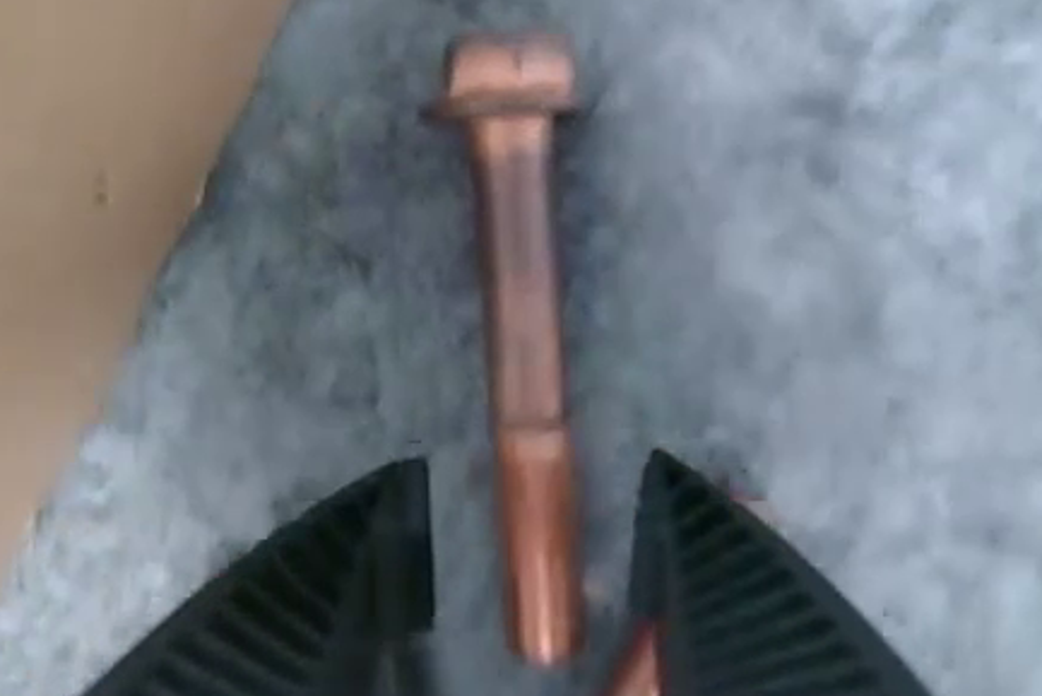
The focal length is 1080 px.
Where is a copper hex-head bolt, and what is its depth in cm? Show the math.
Location: (506, 85)
Edges: (503, 39), (514, 646)
Apparent size = sqrt((514 - 503)**2 + (646 - 39)**2) = 607 px
Physical size ~ 7.2 cm
Depth = focal length * physical size / apparent size = 1080 * 7.2 / 607 = 12.8 cm
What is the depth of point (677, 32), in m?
0.13
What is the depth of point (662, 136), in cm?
13.4
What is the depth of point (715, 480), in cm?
13.3
